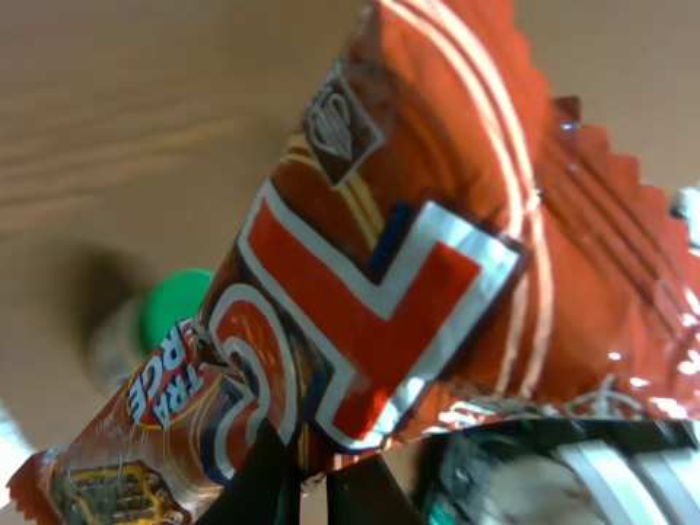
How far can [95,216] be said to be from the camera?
32.6cm

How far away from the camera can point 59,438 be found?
10.09 inches

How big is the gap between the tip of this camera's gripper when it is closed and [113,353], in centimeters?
23.1

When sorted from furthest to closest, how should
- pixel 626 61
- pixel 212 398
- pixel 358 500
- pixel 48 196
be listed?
1. pixel 626 61
2. pixel 48 196
3. pixel 212 398
4. pixel 358 500

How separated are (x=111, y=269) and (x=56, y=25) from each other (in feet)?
0.707

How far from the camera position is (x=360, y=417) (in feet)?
0.232

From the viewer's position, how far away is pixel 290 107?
0.586 metres

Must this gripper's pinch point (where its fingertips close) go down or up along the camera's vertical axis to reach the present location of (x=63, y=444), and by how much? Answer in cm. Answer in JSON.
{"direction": "down", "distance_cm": 7.1}

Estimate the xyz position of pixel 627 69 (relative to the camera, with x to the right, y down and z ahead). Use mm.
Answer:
(428, -300, 770)

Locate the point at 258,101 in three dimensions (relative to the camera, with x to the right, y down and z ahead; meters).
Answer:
(-0.106, -0.186, 0.539)

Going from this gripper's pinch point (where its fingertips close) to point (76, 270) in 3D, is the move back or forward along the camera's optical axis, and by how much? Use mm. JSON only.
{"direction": "forward", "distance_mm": 206}

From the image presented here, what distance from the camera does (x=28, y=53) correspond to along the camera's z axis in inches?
13.17

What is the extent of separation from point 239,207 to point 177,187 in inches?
2.63

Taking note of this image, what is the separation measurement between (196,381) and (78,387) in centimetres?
21.5

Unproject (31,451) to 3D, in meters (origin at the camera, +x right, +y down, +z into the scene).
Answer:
(-0.175, 0.104, 0.243)

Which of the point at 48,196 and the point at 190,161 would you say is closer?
the point at 48,196

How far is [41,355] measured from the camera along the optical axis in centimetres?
26.5

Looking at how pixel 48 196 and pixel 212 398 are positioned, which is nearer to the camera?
pixel 212 398

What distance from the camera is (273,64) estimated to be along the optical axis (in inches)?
23.51

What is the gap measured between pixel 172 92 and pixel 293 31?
1.012 ft

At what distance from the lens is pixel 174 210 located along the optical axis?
0.383 meters

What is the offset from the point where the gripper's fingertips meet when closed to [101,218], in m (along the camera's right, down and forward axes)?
(-0.172, -0.066, 0.235)

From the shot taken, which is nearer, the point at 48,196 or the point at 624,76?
the point at 48,196

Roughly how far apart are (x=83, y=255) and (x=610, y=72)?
80.5cm

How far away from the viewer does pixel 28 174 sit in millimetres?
300

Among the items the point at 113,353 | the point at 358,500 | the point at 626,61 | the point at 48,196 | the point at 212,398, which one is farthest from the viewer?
the point at 626,61
